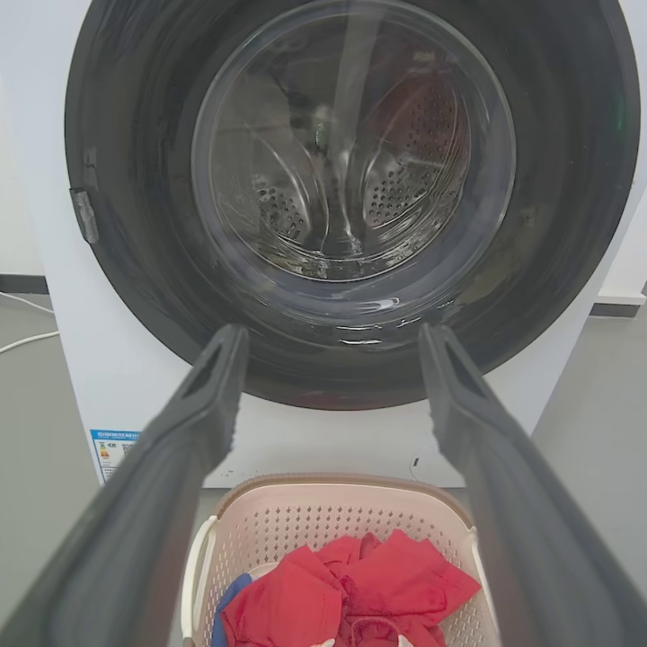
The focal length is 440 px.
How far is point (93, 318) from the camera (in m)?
0.469
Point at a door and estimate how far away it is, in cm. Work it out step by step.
Location: (146, 225)
Edges: (75, 205), (623, 205)
Apparent span = 623 - 75 = 548 px
Actual span: about 48.5 cm
Distance = focal length * actual span / apparent span = 440 * 48.5 / 548 = 38.9 cm
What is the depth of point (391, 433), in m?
0.598
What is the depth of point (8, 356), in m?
0.886
